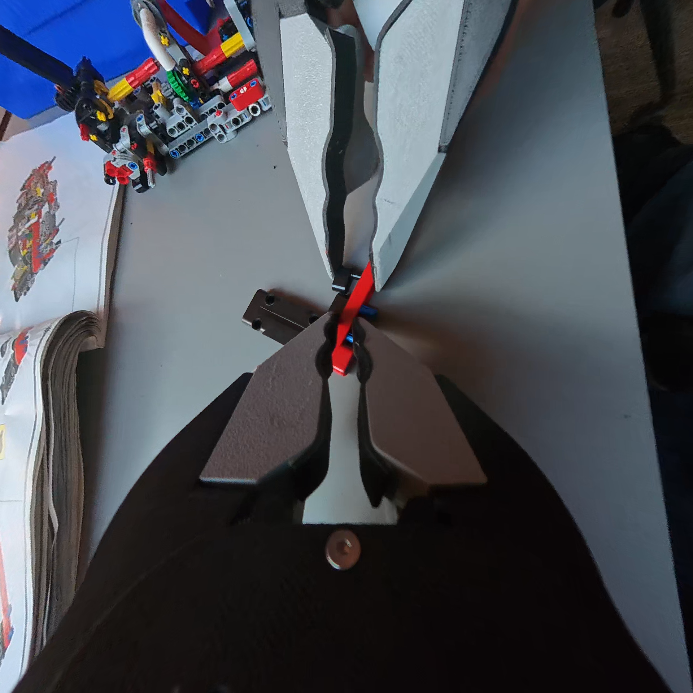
estimated depth of point (239, 301): 7 inches.
the grey table at (506, 337) / point (181, 689) distance: 6 inches.
est. distance point (18, 217) to point (239, 301): 11 inches.
dist point (255, 108) to point (361, 127): 5 inches.
distance between point (619, 17) and point (546, 190): 51 inches.
